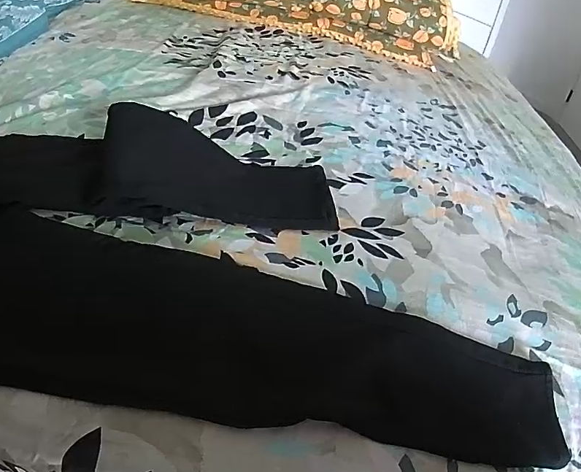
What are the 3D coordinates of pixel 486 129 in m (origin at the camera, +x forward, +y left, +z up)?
(0.952, -0.448, 0.263)

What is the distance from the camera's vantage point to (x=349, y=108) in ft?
2.771

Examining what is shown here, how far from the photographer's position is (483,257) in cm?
58.9

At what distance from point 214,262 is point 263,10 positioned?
1.027 m

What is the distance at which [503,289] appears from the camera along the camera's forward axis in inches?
21.42

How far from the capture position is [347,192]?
0.623m

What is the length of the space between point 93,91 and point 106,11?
656mm

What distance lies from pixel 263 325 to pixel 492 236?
1.369 feet

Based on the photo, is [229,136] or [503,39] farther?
[503,39]

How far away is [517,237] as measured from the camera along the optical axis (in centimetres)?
65.5

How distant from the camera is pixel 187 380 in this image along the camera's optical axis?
33.6 centimetres

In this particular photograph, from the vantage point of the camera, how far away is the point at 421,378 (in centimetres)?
38.4

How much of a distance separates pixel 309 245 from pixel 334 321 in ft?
0.406

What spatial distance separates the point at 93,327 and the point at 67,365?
0.042m

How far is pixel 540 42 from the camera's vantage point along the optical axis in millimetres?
2620

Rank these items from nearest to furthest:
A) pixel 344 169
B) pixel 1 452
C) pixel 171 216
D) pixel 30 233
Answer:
pixel 1 452, pixel 30 233, pixel 171 216, pixel 344 169

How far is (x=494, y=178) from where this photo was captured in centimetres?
77.6

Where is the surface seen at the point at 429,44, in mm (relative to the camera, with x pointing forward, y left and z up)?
(1161, -402, 556)

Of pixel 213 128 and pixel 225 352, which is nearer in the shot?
pixel 225 352

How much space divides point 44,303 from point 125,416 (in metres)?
0.137

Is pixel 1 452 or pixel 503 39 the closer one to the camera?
pixel 1 452

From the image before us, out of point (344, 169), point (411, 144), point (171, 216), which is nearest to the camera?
point (171, 216)

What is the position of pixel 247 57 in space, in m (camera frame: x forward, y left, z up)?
(0.972, 0.081, 0.409)
